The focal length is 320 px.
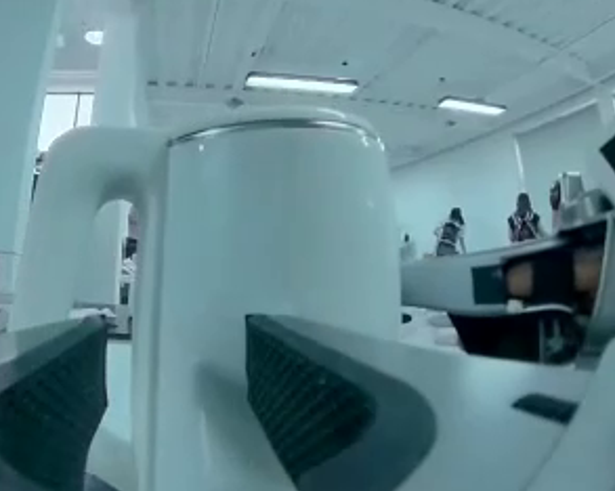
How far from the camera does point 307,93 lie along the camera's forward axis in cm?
376.0

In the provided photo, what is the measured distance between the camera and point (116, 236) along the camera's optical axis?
1765 millimetres

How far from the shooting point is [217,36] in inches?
101.54

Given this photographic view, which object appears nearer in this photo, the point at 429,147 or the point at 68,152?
the point at 68,152

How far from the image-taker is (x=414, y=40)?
299.9 centimetres

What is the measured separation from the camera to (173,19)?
2196 millimetres

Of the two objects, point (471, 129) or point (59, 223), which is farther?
point (471, 129)

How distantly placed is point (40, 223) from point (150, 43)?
11.188 feet

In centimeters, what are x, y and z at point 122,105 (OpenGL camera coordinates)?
(-119.0, 90.9, -171.0)

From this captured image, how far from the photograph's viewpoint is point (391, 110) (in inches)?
185.17

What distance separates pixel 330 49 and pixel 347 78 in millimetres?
728

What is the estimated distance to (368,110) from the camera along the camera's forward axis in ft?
15.079

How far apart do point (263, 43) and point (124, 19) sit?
1495 mm

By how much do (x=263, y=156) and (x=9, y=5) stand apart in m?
1.590

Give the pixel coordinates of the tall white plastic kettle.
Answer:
(276, 250)

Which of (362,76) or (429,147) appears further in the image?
(429,147)

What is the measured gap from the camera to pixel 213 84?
364.5cm

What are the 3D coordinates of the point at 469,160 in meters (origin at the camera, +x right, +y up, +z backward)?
(2.779, 1.277, -5.416)
